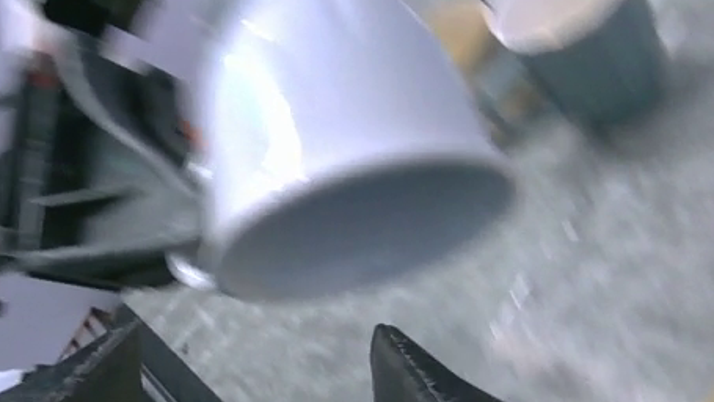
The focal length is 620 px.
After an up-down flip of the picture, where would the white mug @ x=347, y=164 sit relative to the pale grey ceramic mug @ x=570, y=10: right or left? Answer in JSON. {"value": "left"}
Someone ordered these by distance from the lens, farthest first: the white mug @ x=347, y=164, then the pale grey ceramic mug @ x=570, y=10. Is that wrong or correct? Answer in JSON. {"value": "wrong"}
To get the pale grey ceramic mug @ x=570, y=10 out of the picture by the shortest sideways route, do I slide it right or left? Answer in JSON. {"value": "right"}
